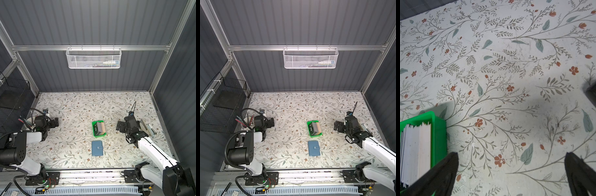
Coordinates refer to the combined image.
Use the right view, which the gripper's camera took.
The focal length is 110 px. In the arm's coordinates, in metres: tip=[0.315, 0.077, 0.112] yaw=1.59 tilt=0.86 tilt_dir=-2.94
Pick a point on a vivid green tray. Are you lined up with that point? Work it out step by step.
Vivid green tray: pixel (438, 129)
Going straight down, the gripper lands at: (523, 150)
Gap right in the image ≈ -0.153 m
Gap up in the image ≈ 0.034 m
Image right, in the arm's axes = (cos(yaw), sin(yaw)) = (cos(1.59), sin(1.59)) = (-0.019, 1.000)
Image up, in the arm's axes = (-sin(yaw), cos(yaw)) = (-1.000, -0.019)
Move = gap right · image right + gap up · image up = -0.153 · (-0.019, 1.000) + 0.034 · (-1.000, -0.019) = (-0.031, -0.154) m
Target = tip + move = (0.315, 0.077) + (-0.031, -0.154) = (0.284, -0.077) m
Length of the move = √((-0.031)² + (-0.154)²) = 0.157 m
Lined up (within 0.02 m)? 0.157 ≥ 0.02, so no
